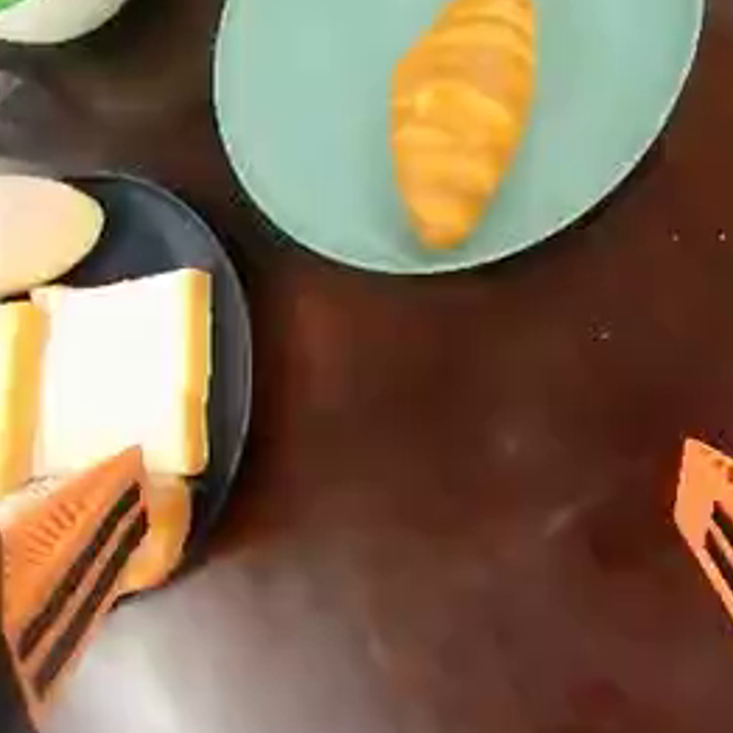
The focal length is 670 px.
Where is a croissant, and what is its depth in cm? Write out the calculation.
Pixel: (463, 82)
Edges: (392, 95), (526, 107)
Apparent size = sqrt((526 - 392)^2 + (107 - 95)^2) = 135 px
Real size ≈ 6.2 cm
Depth = focal length * real size / apparent size = 670 * 6.2 / 135 = 30.8 cm
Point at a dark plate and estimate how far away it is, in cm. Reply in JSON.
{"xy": [152, 230], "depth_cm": 38.5}
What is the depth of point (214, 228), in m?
0.384
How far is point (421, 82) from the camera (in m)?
0.305
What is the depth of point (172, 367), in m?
0.353
